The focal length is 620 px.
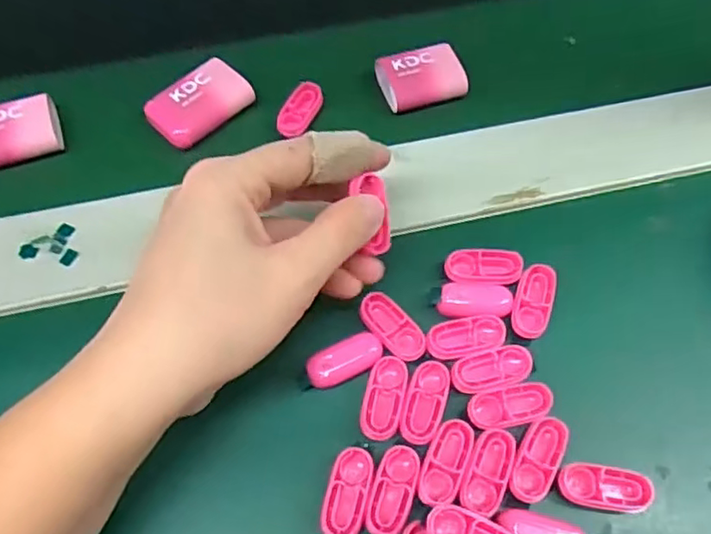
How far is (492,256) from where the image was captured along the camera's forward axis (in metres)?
0.28

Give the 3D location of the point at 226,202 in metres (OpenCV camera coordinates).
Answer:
(-0.044, -0.022, 0.210)

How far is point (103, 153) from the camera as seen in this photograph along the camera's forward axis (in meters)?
0.53

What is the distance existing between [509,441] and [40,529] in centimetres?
16.6

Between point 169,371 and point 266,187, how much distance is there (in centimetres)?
7.5

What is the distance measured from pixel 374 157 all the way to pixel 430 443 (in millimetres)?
117

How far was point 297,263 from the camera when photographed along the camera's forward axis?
21.1 centimetres

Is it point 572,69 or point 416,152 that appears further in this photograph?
point 572,69

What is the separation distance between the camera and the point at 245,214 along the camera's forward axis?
21.4 centimetres

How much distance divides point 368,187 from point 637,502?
161mm

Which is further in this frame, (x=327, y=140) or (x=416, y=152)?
(x=416, y=152)

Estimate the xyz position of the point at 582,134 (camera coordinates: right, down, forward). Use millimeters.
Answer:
(119, -69, 324)

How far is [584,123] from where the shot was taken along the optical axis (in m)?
0.33

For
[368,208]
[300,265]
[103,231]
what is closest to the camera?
[300,265]

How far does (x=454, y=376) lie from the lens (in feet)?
0.84

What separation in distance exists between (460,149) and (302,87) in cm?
9.1

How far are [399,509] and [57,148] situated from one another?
0.24m

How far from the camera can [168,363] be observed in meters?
0.19

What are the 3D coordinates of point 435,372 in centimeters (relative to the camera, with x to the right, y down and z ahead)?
(3.3, 4.4, 25.8)

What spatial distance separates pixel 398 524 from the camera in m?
0.23

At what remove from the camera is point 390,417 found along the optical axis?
24.9cm

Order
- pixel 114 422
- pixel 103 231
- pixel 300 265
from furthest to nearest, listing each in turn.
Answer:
pixel 103 231
pixel 300 265
pixel 114 422

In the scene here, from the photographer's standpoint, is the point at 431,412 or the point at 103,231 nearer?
the point at 431,412
